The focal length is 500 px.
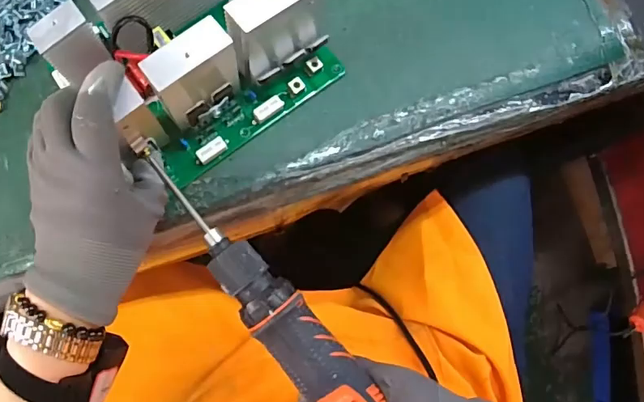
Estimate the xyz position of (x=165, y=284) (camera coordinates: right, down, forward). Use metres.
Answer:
(-0.155, 0.085, 0.478)

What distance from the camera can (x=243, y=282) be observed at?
0.304m

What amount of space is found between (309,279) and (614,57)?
689 millimetres

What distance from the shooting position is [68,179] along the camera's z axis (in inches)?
10.09

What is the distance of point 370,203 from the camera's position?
0.958 meters

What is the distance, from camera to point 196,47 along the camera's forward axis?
28.7cm

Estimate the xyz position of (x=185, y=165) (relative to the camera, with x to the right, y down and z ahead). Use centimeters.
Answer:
(-10.0, -2.7, 35.6)

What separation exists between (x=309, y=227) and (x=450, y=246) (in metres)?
0.463

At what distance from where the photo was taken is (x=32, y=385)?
259 millimetres

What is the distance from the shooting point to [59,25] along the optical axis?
0.916 feet

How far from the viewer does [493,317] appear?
18.63 inches

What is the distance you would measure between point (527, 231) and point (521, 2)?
0.822 ft

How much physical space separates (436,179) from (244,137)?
825 millimetres

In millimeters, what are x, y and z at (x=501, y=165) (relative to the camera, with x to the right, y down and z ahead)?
(467, -88, 1227)

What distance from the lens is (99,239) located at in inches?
10.49

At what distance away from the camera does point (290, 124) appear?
0.375 meters

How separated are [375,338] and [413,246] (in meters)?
0.111
